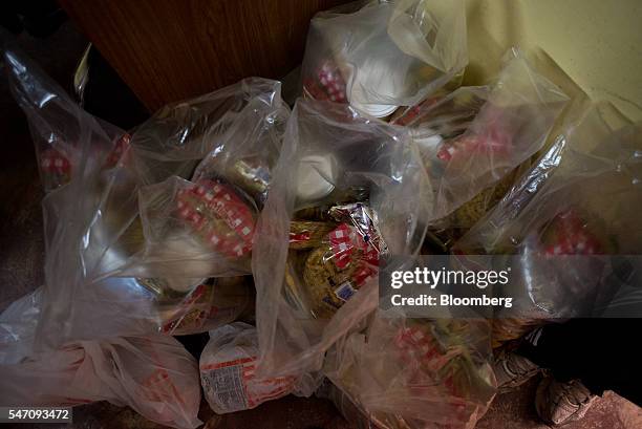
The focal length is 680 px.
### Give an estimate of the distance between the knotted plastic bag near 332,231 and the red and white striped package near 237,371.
About 10 inches.

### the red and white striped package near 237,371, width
About 4 inches, judging by the image.

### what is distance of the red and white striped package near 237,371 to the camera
38 inches from the camera.

